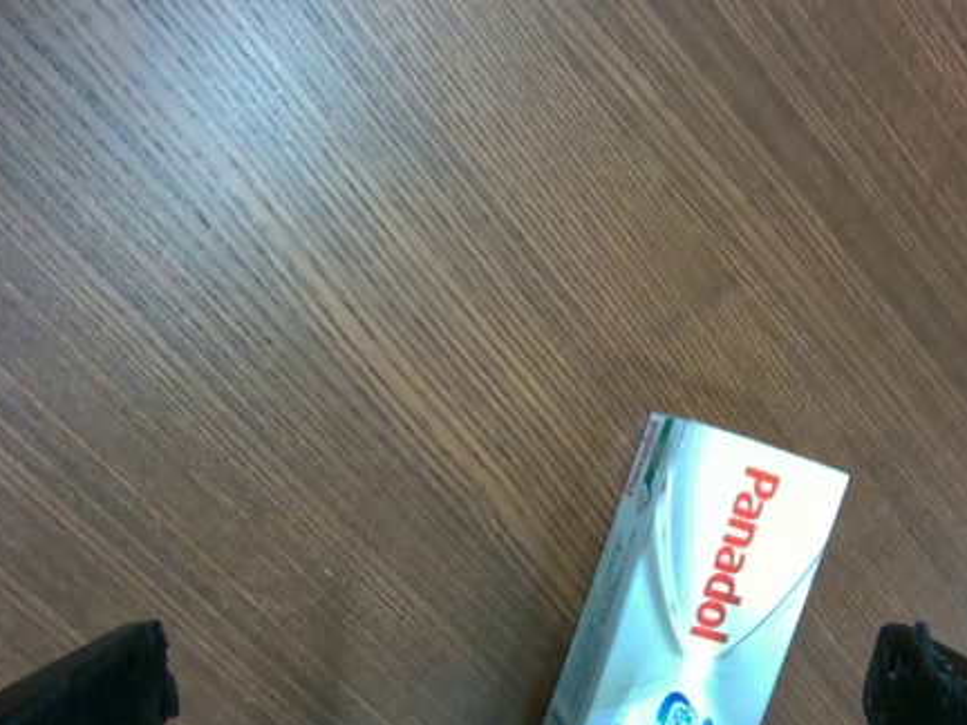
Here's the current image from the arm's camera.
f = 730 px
the Panadol box at column 701, row 605 along-axis distance ahead of gripper (millimetres): 77
the Panadol box at column 701, row 605 left-right relation to gripper: right
